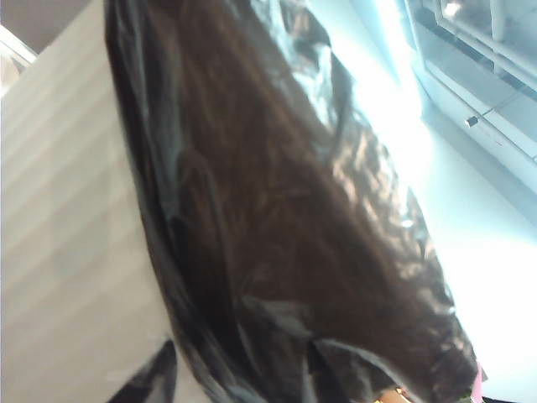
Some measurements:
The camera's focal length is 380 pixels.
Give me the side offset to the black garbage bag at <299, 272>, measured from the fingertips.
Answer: 0.015 metres right.
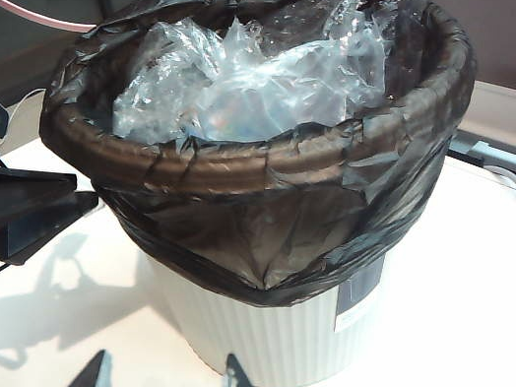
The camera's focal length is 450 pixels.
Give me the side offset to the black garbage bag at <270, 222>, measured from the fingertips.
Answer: 0.036 metres right.
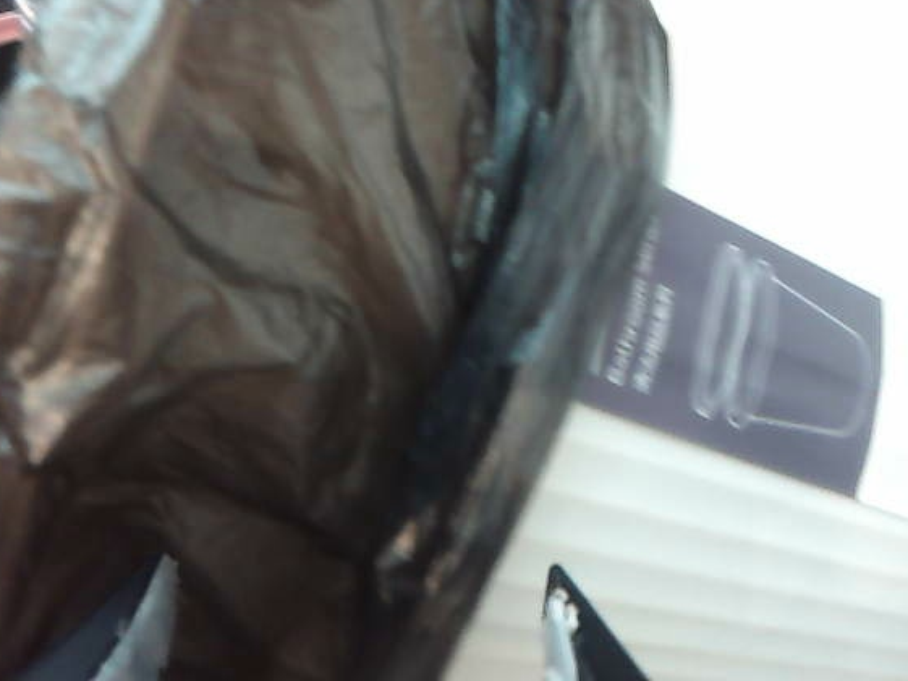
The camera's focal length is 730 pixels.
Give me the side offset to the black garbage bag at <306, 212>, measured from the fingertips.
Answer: 0.006 metres left.
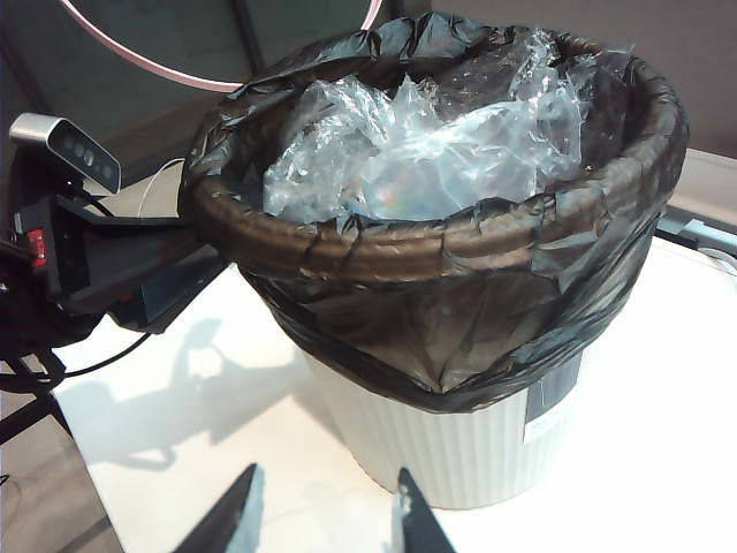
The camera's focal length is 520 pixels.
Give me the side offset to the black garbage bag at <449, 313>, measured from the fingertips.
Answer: 0.036 metres right.
